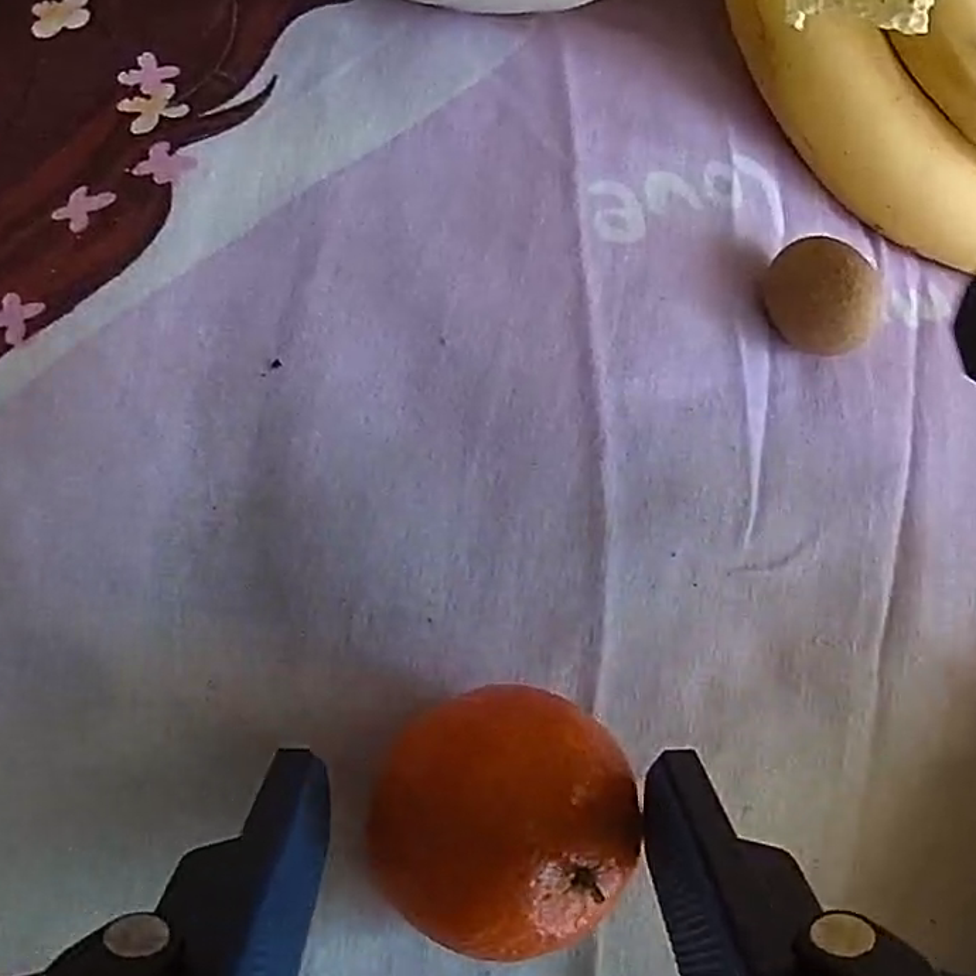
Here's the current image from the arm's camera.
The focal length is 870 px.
How much jaw opening does the tangerine at (501, 832) require?
a. 37 millimetres b. 19 millimetres c. 9 millimetres
a

Compute the depth of the small brown round fruit at (823, 296) in camera coordinates.
a. 158 millimetres b. 81 millimetres
a

